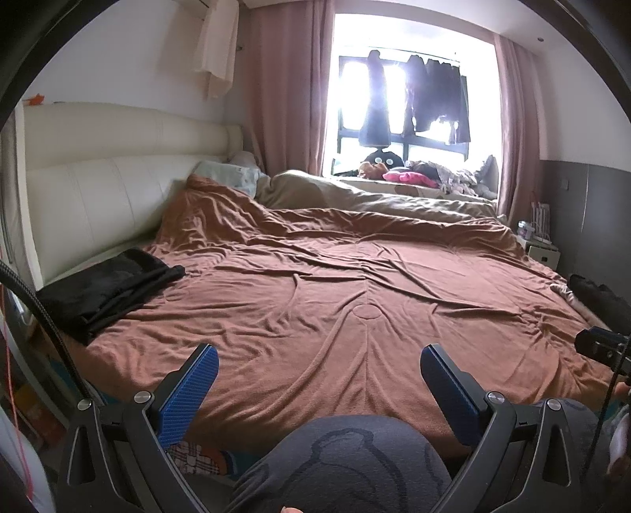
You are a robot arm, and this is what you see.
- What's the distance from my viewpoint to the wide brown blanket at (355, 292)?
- 0.52 meters
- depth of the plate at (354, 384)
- I don't see the plate anywhere in the frame.
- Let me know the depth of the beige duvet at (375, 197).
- 1.29 meters
